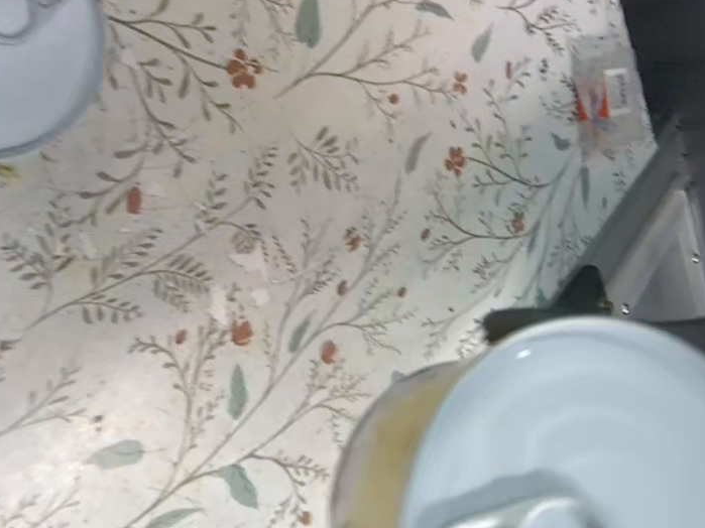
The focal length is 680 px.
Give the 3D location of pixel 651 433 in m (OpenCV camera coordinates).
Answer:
(0.053, 0.028, 0.128)

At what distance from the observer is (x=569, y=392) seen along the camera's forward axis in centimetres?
12.4

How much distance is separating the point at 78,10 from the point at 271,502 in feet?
0.77

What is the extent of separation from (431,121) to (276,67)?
0.12 m

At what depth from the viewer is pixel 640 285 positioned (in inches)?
24.22

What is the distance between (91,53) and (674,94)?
59.2cm

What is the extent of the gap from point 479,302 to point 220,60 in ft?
0.76

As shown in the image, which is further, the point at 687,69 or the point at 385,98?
the point at 687,69

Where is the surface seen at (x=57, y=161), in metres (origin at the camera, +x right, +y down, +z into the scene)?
(-0.115, -0.038, 0.255)

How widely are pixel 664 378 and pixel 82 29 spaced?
178 millimetres

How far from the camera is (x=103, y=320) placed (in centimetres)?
27.4

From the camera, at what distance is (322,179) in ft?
1.15

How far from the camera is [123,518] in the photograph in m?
0.29

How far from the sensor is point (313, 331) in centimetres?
35.2

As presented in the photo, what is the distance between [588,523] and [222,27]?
0.25m

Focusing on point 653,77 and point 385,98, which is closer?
point 385,98

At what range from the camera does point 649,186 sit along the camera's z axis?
61.6cm

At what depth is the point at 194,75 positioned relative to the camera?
0.29 meters

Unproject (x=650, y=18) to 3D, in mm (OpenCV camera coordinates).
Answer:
(268, -211, 617)

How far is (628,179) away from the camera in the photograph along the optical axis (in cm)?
58.5
